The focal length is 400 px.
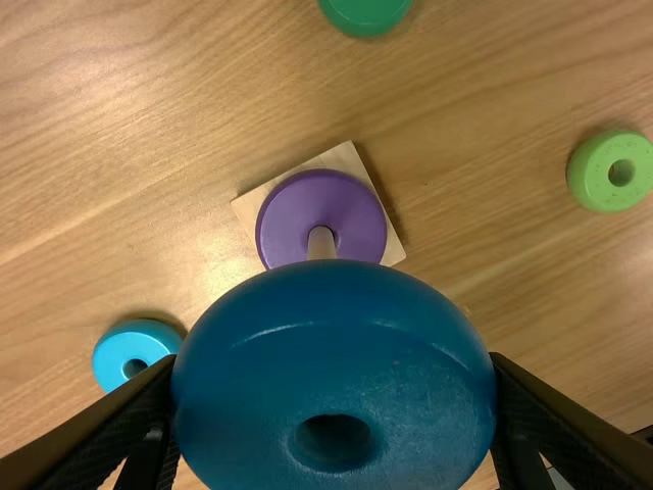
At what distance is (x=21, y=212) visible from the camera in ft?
0.844

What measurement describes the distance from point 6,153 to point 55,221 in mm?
49

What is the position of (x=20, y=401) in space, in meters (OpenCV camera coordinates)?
(-0.228, 0.117, 0.292)

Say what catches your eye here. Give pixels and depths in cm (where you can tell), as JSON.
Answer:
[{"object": "dark blue ring", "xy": [333, 326]}, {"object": "light blue ring", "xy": [133, 352]}, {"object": "peg", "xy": [321, 243], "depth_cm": 19.6}]

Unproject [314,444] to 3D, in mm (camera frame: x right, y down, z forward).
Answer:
(-3, 43, 85)

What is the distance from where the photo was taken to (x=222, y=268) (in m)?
0.273

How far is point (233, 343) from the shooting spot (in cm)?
7.2

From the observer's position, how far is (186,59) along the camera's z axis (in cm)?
23.9

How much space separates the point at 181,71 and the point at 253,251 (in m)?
0.120

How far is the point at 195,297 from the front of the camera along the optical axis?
27.8cm

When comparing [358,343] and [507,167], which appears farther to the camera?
[507,167]

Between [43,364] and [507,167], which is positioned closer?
[507,167]

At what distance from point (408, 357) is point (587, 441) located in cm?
2.8

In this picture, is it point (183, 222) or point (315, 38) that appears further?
point (183, 222)

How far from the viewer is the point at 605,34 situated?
24.7 centimetres

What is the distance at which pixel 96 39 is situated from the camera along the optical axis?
233 millimetres

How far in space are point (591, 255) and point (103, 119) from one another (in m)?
0.341

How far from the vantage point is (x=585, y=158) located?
0.250m
